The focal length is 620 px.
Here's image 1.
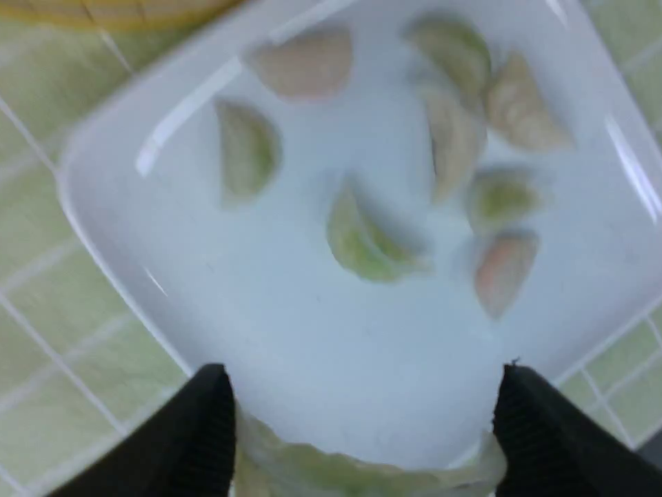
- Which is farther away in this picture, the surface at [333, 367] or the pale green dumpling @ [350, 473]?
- That's the surface at [333, 367].
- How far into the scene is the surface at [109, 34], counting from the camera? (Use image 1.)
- Close to 25.2 cm.
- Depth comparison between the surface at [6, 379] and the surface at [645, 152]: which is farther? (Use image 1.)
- The surface at [645, 152] is further away.
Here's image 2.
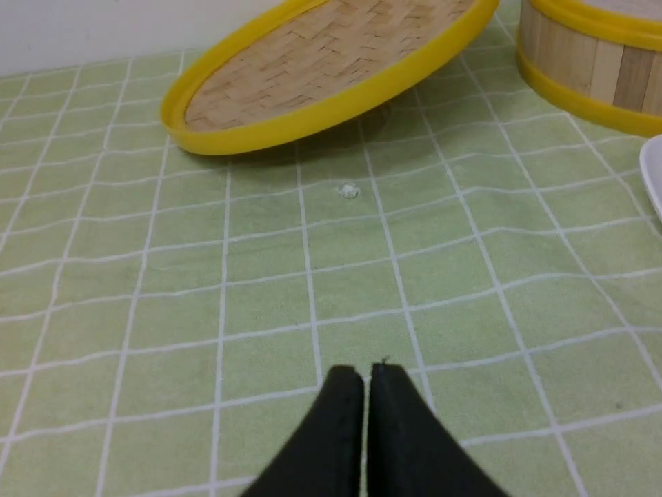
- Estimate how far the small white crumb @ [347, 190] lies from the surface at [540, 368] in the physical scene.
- Best guess: 17.3 cm.
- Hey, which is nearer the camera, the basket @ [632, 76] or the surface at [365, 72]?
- Going with the basket @ [632, 76].
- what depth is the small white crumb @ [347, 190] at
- Somewhere near 39.8 cm.
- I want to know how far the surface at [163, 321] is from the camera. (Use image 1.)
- The surface at [163, 321] sits about 25.0 cm away.
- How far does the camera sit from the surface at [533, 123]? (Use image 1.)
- Somewhere near 28.7 cm.
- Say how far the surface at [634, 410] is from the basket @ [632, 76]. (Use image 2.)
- About 22.4 cm.
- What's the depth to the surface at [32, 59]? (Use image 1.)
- About 24.6 cm from the camera.
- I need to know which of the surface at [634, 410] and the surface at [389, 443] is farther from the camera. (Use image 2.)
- The surface at [634, 410].
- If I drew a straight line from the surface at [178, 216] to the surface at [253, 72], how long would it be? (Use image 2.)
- Close to 18.1 cm.
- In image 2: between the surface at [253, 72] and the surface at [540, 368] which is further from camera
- The surface at [253, 72] is further away.
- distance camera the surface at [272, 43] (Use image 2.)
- That's 55.1 cm.
